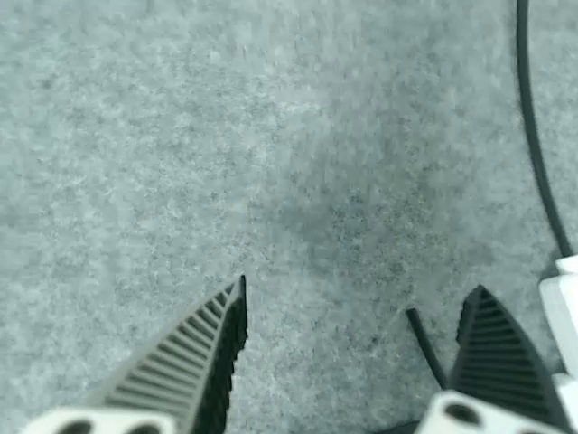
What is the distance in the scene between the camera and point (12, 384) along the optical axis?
182 mm

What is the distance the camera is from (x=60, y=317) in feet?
0.614

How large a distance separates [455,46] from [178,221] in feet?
0.554

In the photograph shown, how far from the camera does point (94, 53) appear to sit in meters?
0.200

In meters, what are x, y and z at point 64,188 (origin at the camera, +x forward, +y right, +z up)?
(0.193, -0.105, 0.014)

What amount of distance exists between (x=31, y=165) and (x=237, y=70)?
0.108 metres

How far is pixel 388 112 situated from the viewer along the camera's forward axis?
0.209 m

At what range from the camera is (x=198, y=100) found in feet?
0.661

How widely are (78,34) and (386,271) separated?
191 millimetres

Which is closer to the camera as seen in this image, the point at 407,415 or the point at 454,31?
the point at 407,415

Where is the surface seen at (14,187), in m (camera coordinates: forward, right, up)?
(0.192, -0.128, 0.014)

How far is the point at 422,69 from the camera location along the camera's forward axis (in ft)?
0.698

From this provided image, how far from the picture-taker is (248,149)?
0.661ft

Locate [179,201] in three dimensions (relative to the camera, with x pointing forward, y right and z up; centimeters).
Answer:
(19.6, -5.2, 0.8)

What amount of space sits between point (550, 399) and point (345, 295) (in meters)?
0.122

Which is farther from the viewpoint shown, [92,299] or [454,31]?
[454,31]

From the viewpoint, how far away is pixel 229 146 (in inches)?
7.90

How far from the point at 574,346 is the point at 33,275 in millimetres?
253

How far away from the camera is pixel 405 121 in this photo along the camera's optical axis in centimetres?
20.9

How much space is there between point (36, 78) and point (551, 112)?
262 mm
